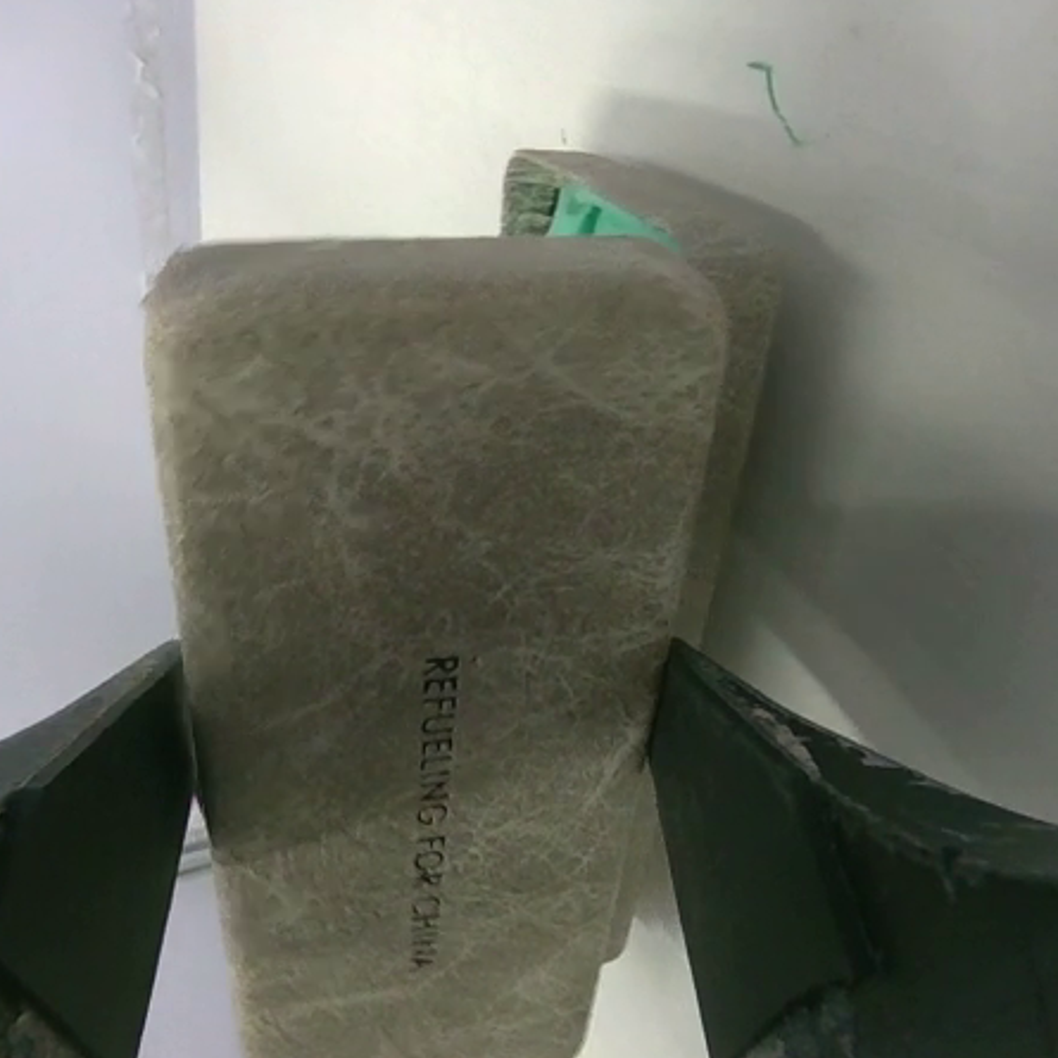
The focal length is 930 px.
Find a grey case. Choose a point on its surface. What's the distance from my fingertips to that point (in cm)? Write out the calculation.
Where the fingertips would meet: pixel (420, 655), depth: about 14.9 cm
Grey case: pixel (422, 490), depth: about 10.3 cm
Forward = object depth - fingertip depth = 10.3 - 14.9 = -4.6 cm
Right of the fingertips: about 0.1 cm
Down from the fingertips: about -2.4 cm
Total distance = sqrt(forward^2 + right^2 + down^2) = sqrt((-4.6)^2 + 0.1^2 + (-2.4)^2) = 5.2 cm
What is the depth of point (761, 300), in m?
0.128
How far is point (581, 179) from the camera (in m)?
0.148
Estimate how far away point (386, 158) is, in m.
0.261
